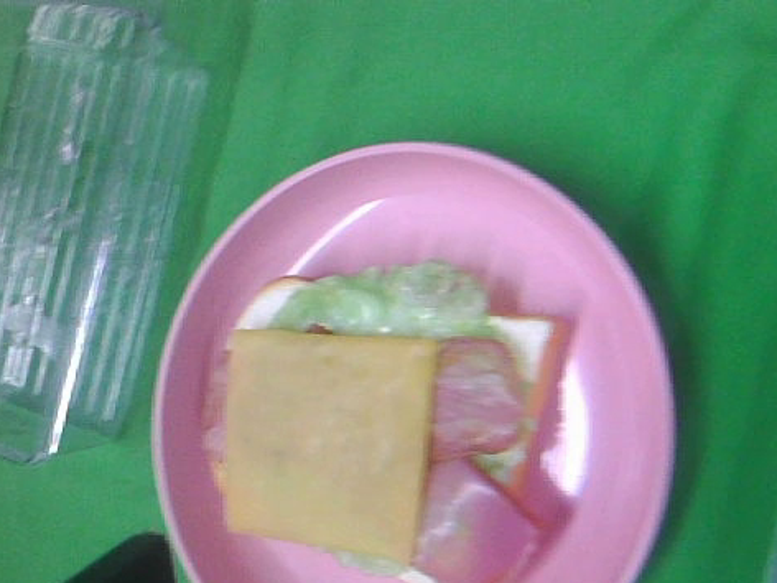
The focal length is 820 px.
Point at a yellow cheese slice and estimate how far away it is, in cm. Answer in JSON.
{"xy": [326, 410], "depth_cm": 30.7}
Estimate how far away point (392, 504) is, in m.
0.296
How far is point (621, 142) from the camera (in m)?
0.304
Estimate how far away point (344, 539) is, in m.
0.306
